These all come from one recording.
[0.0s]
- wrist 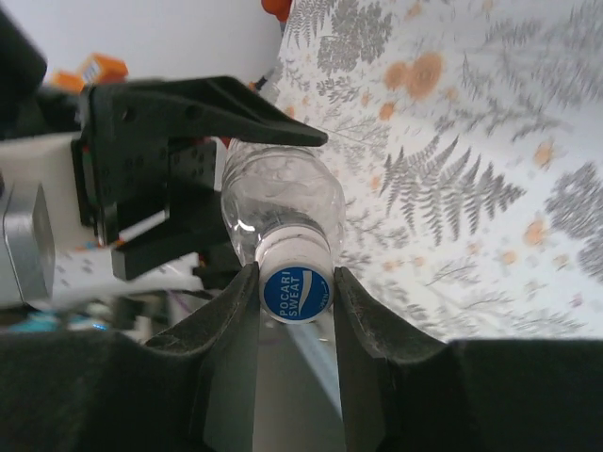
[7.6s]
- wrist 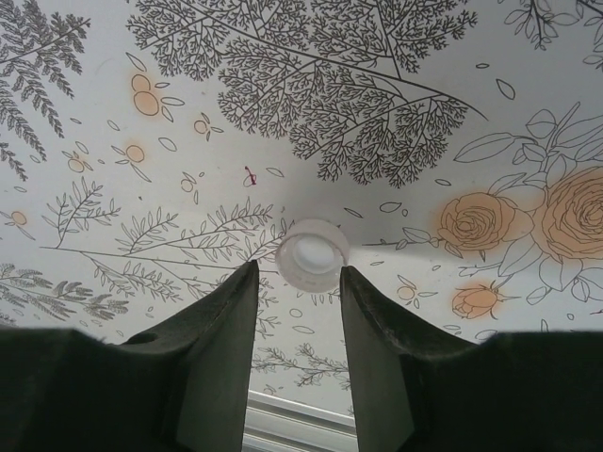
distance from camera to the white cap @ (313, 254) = 16.9cm.
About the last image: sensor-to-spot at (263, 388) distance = 22.2cm.
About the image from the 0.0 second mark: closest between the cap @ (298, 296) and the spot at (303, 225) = The cap @ (298, 296).
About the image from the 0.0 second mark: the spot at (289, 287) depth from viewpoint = 11.4cm.
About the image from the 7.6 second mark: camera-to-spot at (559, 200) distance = 13.6cm.
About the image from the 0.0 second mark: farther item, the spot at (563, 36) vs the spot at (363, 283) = The spot at (363, 283).
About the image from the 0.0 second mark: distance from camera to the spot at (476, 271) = 31.2cm.
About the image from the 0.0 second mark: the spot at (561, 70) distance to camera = 26.5cm.
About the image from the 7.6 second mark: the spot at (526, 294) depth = 15.7cm.
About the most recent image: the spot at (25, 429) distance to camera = 3.0cm.
